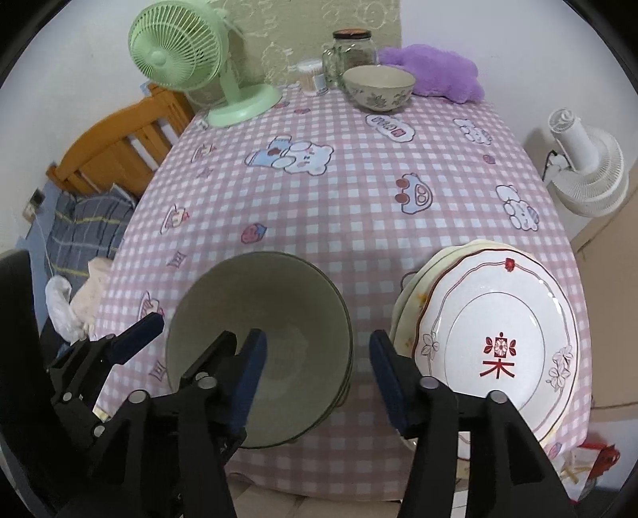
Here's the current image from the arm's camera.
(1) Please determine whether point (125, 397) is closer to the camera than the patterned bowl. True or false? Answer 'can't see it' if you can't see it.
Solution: true
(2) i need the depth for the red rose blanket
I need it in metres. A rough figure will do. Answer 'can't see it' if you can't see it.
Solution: can't see it
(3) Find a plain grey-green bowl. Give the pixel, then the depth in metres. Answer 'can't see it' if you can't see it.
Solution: (271, 303), 0.16 meters
